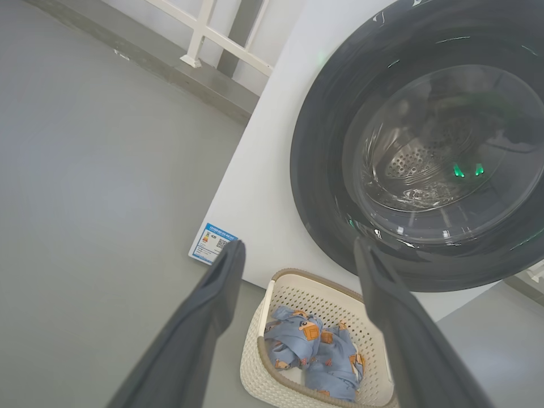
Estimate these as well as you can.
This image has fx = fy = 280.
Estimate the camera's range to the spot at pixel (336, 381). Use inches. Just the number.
19.4
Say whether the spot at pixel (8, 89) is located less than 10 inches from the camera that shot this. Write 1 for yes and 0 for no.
0
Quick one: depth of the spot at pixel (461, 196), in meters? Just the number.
0.457
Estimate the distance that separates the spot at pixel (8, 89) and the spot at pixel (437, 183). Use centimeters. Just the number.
102.3
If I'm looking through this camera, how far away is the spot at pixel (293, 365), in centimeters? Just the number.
49.5
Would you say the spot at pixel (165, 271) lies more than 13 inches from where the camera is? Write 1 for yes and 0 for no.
1
